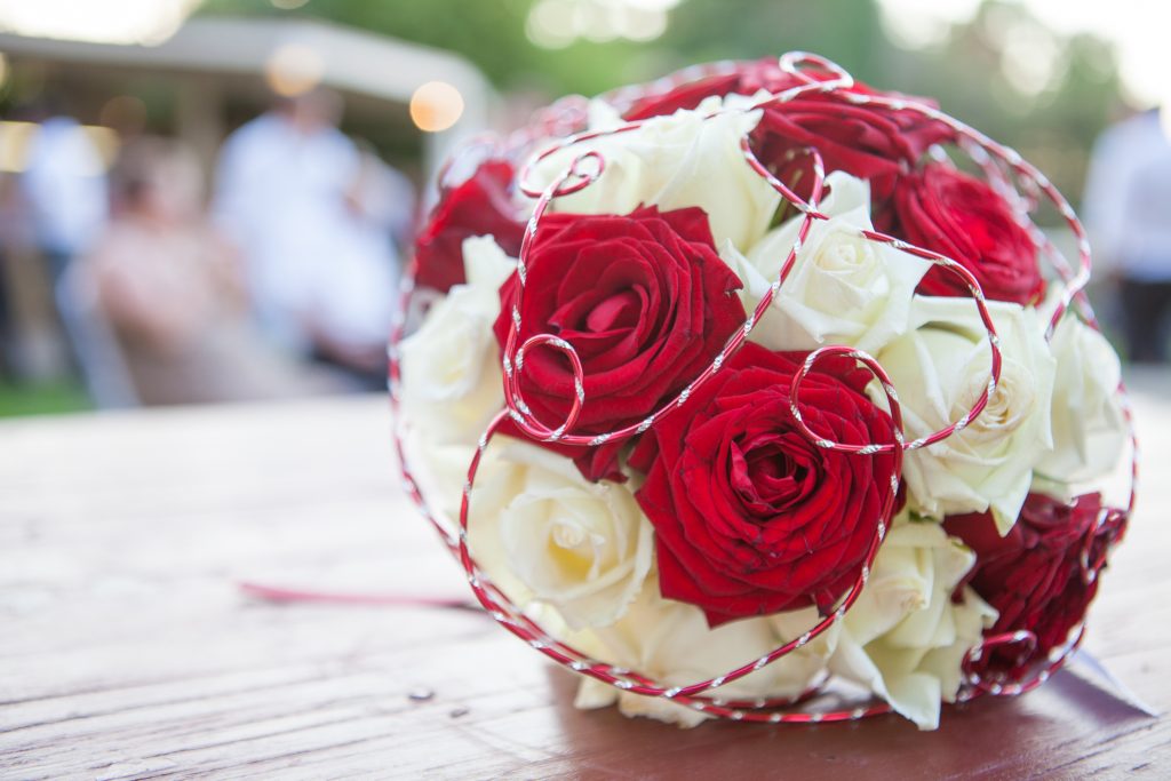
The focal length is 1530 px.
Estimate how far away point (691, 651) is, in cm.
46.0
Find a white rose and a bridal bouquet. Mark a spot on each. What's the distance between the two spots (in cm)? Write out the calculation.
White rose: at (453, 375), depth ≈ 47.8 cm
Bridal bouquet: at (766, 399), depth ≈ 42.0 cm
Gap in the image plane ≈ 9.1 cm
Depth gap = 47.8 − 42.0 = 5.8 cm
Straight-line distance = √(gap in the image plane² + depth gap²) = √(9.1² + 5.8²) = 10.8 cm
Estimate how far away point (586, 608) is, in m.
0.448
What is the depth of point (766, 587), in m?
0.427
